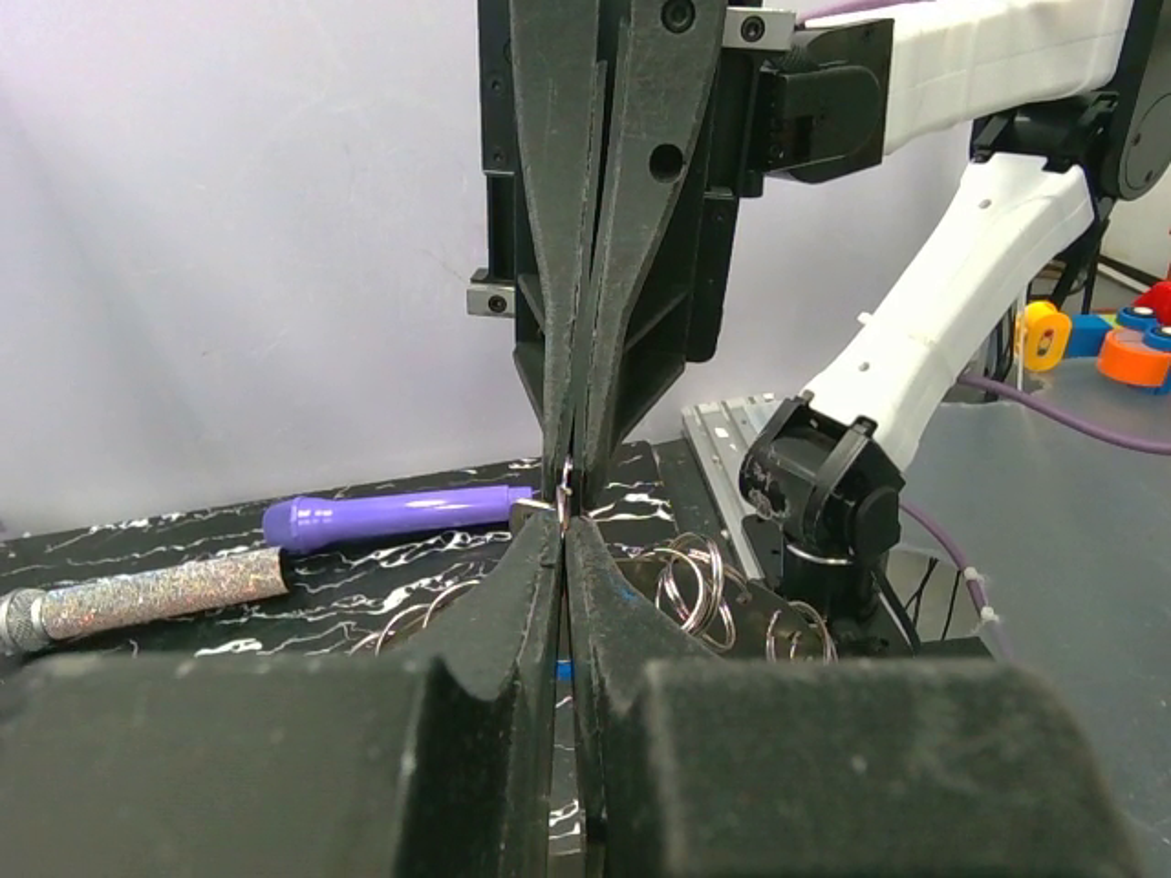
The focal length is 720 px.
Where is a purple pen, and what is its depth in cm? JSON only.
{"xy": [302, 525], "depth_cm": 60.9}
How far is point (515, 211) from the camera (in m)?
0.197
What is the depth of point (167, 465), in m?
0.729
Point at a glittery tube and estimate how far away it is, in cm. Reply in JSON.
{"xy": [116, 602], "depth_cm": 56.0}
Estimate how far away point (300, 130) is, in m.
0.563
